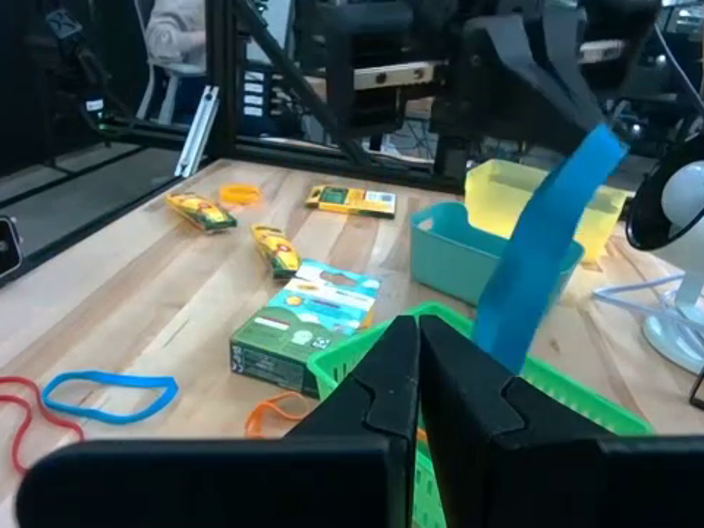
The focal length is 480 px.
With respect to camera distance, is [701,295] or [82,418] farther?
[701,295]

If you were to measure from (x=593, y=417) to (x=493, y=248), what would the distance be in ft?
0.874

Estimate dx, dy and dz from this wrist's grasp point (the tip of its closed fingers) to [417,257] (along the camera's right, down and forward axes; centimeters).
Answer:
(4.6, -2.5, 34.9)

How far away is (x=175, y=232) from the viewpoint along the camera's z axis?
0.521 meters

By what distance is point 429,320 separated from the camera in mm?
100

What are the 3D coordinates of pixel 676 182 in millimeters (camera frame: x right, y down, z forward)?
(267, -67, 373)

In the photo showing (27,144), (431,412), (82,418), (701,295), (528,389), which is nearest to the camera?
(528,389)

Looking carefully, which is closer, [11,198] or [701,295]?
[701,295]

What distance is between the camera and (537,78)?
214 millimetres

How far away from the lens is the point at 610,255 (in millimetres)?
574

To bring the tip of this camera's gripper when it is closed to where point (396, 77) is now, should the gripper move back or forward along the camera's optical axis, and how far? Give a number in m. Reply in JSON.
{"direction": "forward", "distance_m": 0.127}

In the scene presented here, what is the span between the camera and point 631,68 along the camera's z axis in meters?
0.273

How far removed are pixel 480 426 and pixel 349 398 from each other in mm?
18

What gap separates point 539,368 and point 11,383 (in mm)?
324

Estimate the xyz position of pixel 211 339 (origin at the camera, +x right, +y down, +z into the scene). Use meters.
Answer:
(-0.104, 0.057, 0.365)

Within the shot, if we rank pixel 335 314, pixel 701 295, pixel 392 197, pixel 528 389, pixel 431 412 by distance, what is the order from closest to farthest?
1. pixel 528 389
2. pixel 431 412
3. pixel 335 314
4. pixel 701 295
5. pixel 392 197

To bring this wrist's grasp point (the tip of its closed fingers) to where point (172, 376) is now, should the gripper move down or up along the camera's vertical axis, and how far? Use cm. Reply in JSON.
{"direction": "down", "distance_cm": 5.7}

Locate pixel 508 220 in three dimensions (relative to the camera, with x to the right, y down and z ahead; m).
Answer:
(0.195, -0.054, 0.584)

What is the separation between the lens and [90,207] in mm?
2793

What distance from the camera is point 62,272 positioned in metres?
0.431

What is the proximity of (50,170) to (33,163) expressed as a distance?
16.9 cm

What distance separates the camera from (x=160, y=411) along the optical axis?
29.8 cm

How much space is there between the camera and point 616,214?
53.5 centimetres

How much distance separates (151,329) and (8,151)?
10.684 feet

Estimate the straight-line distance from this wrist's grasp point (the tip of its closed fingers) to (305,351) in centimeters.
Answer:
21.8

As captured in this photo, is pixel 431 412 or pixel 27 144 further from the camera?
pixel 27 144

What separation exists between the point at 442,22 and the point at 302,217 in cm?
37.5
